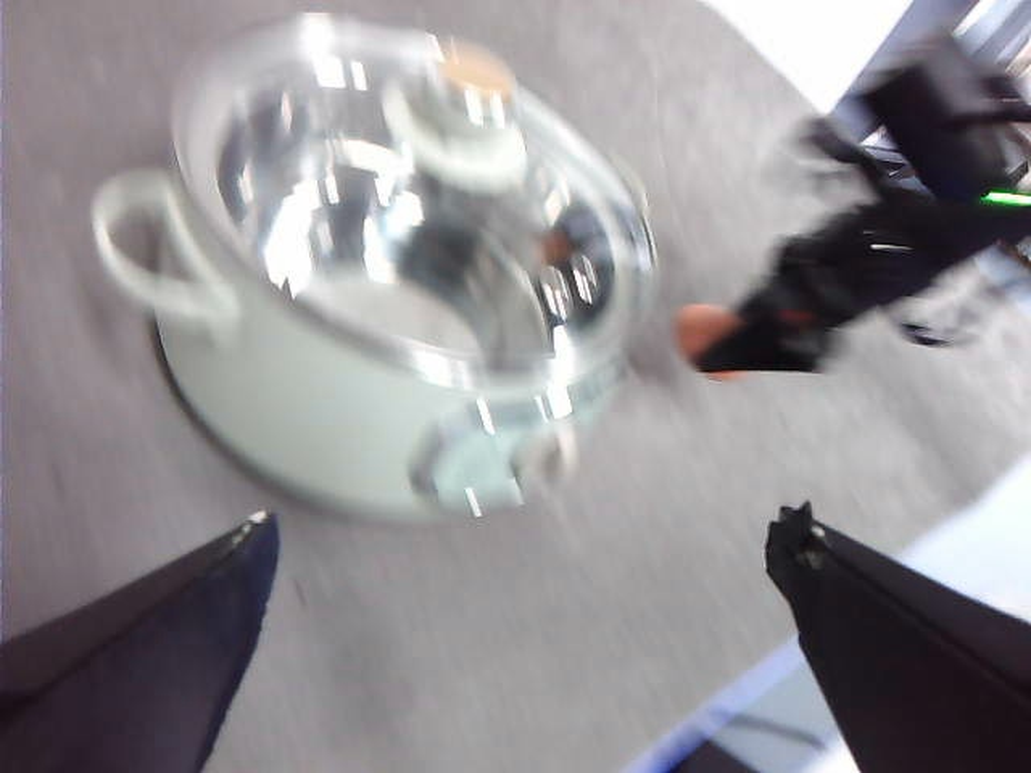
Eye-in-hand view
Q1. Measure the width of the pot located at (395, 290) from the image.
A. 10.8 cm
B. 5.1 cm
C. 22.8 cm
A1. C

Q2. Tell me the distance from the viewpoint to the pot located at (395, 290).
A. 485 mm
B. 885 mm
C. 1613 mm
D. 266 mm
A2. A

